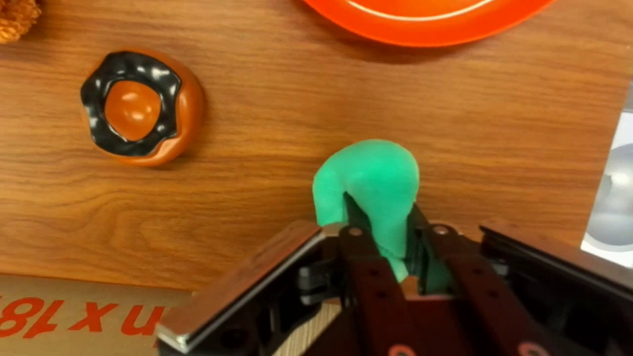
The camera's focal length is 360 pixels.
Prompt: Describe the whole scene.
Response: A dark mechanical gripper reaches in from the bottom over a brown wood-grain surface, with a soft-looking green item at its jaws. A shiny red-orange round item is at the top edge, and a brown and black donut-like object sits to the left. Part of a cardboard piece with red printing shows at the bottom left, and something silvery is at the right edge.

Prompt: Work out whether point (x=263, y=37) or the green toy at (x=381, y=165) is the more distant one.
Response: point (x=263, y=37)

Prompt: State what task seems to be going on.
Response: Picking up or placing a green object.

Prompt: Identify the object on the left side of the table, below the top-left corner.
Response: It looks like a toy donut, brown with a wavy black ring on top.

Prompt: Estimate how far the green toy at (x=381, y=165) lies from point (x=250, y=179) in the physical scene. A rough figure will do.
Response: about 9 centimeters

